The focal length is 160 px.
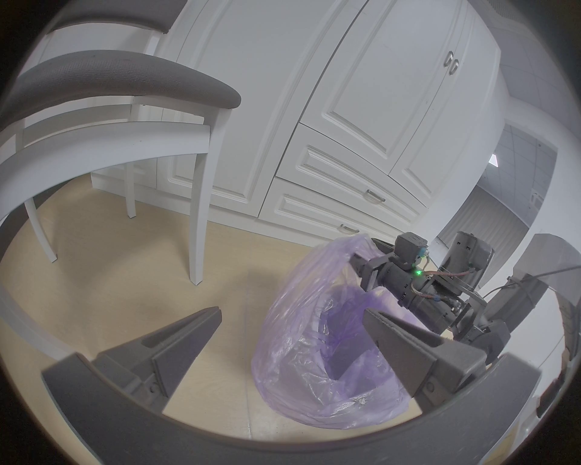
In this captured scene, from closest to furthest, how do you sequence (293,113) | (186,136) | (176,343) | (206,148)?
1. (176,343)
2. (186,136)
3. (206,148)
4. (293,113)

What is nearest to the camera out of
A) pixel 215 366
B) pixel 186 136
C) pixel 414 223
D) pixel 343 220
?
pixel 186 136

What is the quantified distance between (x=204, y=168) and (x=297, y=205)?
41.0 cm

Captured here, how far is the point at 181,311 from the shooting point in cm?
31.1

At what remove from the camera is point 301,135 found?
0.42m

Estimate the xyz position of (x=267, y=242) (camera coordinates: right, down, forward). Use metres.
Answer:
(-0.095, 0.040, 0.648)

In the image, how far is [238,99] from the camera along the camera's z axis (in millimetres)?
161

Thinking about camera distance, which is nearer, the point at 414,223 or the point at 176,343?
the point at 176,343

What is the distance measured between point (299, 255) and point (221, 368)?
0.50 meters

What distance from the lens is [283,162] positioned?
47.3 cm

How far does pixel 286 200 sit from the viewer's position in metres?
0.57

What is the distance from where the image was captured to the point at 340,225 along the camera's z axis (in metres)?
0.68

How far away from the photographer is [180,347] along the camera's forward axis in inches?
2.03

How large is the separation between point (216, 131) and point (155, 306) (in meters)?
0.41

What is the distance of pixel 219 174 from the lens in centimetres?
47.2

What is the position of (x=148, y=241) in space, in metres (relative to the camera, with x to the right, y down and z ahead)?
(-0.455, 0.026, 0.396)

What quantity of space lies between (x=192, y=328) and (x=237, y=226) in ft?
1.94

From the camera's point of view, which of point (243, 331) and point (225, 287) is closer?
point (243, 331)

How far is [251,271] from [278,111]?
500 millimetres

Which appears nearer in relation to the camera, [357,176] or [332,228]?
[357,176]

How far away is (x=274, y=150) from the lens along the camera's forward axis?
0.45 meters

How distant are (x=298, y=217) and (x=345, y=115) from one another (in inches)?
15.73

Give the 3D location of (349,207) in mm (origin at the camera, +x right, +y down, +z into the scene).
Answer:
(244, -105, 617)
